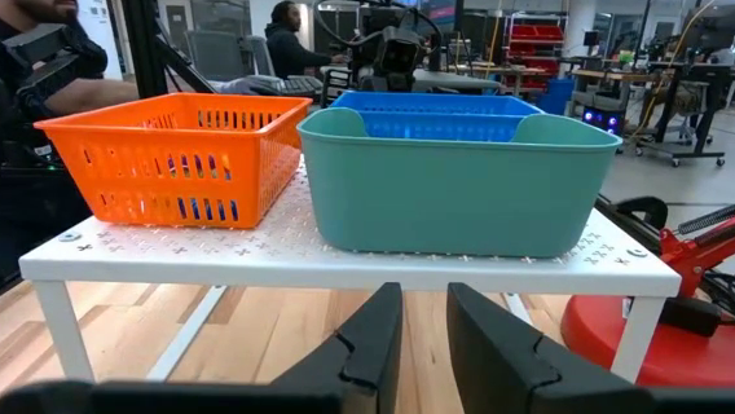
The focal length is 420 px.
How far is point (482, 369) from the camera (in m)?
0.078
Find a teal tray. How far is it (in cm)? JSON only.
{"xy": [440, 197], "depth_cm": 19.5}
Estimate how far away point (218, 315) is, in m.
0.387
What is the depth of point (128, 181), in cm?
22.0
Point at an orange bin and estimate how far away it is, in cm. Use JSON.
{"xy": [181, 159], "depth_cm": 21.3}
